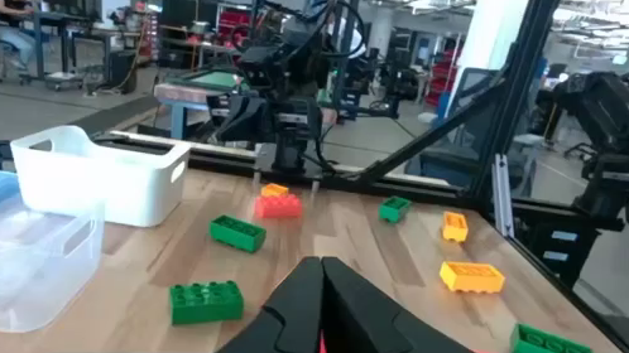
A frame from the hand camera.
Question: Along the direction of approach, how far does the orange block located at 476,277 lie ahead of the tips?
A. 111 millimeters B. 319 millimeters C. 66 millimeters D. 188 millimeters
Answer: B

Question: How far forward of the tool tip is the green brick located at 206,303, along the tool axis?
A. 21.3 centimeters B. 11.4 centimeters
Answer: A

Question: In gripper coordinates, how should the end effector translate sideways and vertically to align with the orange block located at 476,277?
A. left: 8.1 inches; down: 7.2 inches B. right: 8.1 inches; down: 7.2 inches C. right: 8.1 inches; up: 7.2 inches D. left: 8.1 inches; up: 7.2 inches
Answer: B

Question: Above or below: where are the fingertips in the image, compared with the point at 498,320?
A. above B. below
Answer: A

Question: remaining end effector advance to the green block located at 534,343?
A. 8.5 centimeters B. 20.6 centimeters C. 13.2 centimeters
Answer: B

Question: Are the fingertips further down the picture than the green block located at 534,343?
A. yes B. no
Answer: B

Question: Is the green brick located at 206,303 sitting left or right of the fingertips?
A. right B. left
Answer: B

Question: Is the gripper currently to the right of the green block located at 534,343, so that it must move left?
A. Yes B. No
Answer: B

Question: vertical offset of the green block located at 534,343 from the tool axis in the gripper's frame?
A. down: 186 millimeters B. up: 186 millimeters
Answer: A

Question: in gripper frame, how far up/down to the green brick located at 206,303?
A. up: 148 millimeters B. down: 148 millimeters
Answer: B

